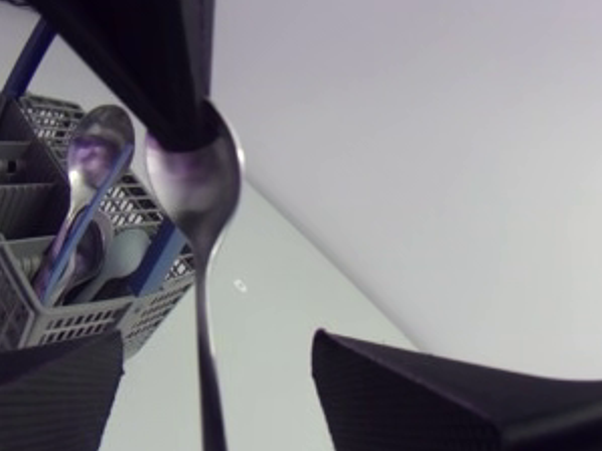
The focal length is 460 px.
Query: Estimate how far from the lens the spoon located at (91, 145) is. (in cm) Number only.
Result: 25.7
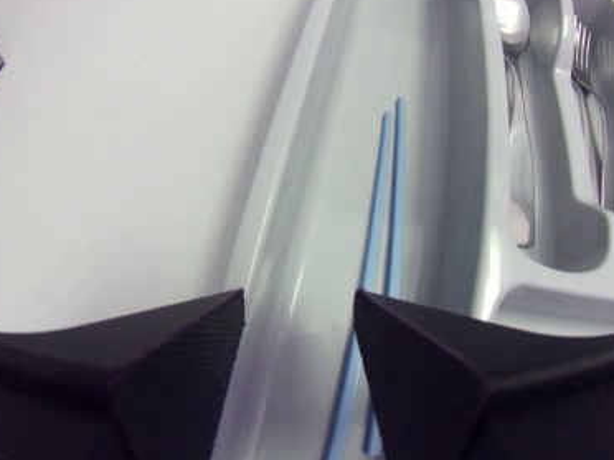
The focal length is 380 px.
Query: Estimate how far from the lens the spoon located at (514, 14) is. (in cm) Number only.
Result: 20.1
